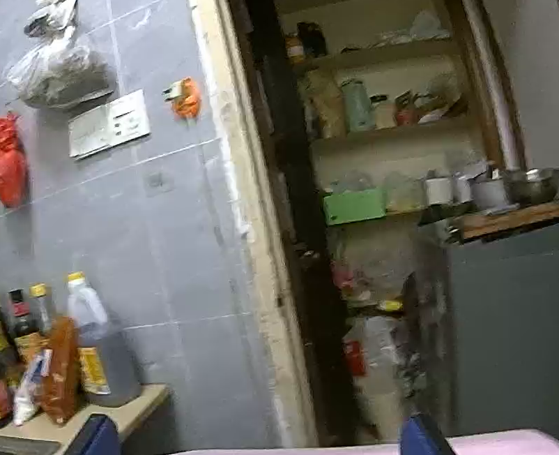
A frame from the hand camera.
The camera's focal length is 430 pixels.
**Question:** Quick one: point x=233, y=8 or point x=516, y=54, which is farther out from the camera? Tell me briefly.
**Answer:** Point x=516, y=54 is further.

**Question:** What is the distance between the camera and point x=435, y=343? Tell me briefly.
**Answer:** 1.27 metres, roughly.

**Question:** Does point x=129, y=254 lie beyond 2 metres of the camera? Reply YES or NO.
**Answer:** NO.

